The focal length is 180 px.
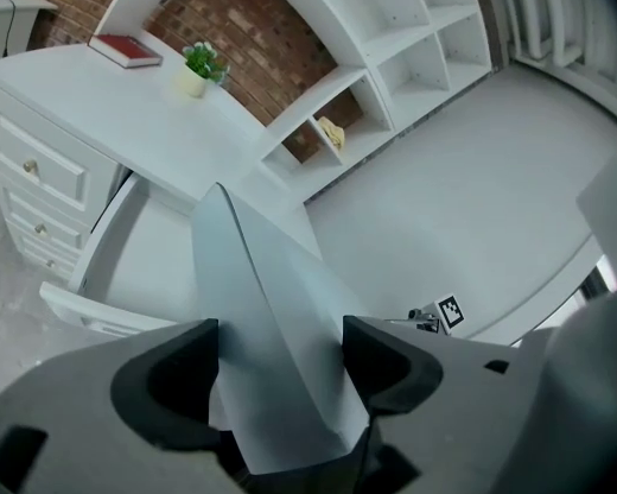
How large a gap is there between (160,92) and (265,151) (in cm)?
40.1

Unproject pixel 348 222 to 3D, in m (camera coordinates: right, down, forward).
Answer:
(0.230, -0.138, 1.021)

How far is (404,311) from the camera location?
2.291 feet

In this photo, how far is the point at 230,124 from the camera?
59.5 cm

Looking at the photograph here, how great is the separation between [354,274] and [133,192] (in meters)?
0.902

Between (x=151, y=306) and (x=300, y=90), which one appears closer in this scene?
(x=151, y=306)

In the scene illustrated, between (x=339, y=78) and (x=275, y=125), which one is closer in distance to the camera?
(x=339, y=78)

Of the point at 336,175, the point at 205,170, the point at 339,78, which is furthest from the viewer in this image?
the point at 336,175

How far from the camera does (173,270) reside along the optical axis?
0.262 metres

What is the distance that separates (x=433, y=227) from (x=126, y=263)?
1.022m

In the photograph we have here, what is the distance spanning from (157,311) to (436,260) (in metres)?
0.906

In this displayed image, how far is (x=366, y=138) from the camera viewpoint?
2.260 ft

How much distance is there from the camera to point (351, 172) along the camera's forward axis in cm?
113.3

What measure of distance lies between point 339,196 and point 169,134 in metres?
0.990

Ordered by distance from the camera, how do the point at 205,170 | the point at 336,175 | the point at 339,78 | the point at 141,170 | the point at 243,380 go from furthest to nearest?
the point at 336,175 → the point at 339,78 → the point at 205,170 → the point at 141,170 → the point at 243,380

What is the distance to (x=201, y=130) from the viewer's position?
15.85 inches

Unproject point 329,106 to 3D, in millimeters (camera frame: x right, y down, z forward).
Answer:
(125, -701, 751)

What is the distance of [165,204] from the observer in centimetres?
32.0

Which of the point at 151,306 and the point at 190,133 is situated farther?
the point at 190,133

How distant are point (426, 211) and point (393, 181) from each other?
0.892 ft

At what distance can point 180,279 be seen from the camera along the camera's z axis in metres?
0.265

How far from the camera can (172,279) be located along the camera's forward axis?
0.253 meters

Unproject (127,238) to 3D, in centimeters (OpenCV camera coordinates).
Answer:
(-33.2, -1.1, 23.2)
